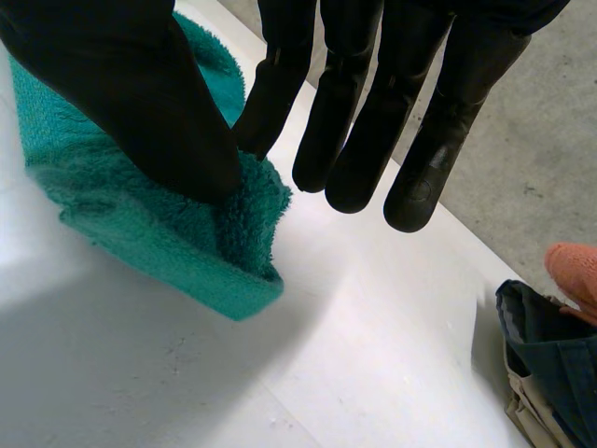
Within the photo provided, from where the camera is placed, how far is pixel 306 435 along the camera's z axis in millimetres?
148

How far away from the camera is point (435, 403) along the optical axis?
21.2 cm

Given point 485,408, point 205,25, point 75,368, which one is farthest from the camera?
point 205,25

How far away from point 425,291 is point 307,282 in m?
0.142

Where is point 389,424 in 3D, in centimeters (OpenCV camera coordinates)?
(4.6, 10.0, 17.9)

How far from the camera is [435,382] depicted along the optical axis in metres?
0.227

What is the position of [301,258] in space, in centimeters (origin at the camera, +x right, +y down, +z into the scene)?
(0.4, 2.4, 23.6)

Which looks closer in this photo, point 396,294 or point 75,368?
point 75,368

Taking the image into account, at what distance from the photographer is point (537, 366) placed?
8.71 inches

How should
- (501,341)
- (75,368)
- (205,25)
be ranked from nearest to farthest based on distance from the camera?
(75,368)
(501,341)
(205,25)

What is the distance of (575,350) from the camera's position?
20.6 cm

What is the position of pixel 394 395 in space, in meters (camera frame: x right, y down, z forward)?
(0.053, 0.093, 0.196)

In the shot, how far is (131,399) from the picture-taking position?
4.68 inches

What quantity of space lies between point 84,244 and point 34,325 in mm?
39

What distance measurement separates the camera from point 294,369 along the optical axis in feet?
0.552

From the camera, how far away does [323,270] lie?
0.241 meters

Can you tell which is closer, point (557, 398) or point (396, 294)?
point (557, 398)

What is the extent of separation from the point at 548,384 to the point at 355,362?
12.2 cm

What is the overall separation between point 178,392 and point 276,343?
5.4 cm

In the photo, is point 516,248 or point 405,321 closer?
point 405,321

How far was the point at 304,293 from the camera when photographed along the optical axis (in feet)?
0.696

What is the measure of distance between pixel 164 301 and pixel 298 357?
0.068m

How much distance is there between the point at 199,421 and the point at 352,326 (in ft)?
0.371
